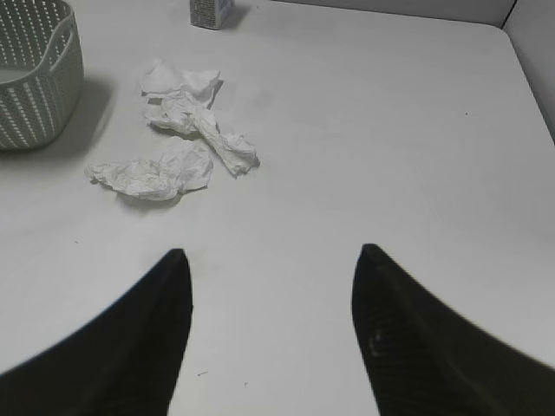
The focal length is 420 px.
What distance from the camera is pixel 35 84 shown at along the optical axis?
330 millimetres

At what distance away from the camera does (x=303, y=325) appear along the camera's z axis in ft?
0.996

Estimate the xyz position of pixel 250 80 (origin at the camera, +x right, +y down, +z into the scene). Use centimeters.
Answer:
(-3.3, -12.8, 48.7)

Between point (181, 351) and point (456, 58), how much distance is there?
0.533 meters

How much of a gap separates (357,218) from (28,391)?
32.4 centimetres

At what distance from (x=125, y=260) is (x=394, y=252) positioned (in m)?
0.213

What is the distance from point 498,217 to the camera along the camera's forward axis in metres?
0.374

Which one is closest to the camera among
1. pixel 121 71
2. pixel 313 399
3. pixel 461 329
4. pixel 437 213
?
pixel 461 329

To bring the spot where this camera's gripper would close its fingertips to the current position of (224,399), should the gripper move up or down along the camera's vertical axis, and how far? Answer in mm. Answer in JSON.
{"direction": "down", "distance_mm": 105}

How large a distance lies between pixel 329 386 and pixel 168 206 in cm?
19.2

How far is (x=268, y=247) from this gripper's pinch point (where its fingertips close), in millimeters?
225

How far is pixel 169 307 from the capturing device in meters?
0.097

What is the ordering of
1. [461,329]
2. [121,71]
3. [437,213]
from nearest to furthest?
[461,329]
[437,213]
[121,71]

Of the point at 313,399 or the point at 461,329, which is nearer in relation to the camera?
the point at 461,329

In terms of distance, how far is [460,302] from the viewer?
0.320 meters

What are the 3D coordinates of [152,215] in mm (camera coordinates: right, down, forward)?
(-107, 19, 360)

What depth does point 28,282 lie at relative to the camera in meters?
0.316

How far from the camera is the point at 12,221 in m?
0.351

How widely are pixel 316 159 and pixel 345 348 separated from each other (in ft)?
0.597

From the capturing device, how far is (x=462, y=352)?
0.071 m

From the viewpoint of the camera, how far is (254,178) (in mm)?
391

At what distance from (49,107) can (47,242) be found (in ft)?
0.370

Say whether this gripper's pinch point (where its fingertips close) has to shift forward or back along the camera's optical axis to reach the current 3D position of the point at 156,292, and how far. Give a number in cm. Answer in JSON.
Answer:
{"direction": "back", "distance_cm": 2.9}

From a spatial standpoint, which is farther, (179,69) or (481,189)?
(179,69)

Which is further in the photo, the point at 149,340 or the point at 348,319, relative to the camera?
the point at 348,319

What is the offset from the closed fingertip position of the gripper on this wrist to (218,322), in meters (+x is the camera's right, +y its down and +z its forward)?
(-0.042, 0.067, 0.182)

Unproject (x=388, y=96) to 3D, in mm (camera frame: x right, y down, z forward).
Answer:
(123, -107, 477)
